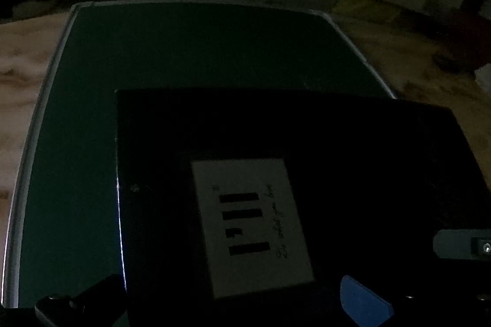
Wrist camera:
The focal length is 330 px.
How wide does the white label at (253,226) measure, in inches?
The real width of the white label at (253,226) is roughly 1.8 in.

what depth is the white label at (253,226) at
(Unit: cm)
The white label at (253,226) appears at a camera distance of 14.3 cm.

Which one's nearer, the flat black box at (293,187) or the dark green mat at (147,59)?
Of the flat black box at (293,187) and the dark green mat at (147,59), the lower depth value goes to the flat black box.

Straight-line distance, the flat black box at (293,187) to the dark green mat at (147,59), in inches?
distance from the flat black box at (293,187) to the dark green mat at (147,59) is roughly 15.3 in

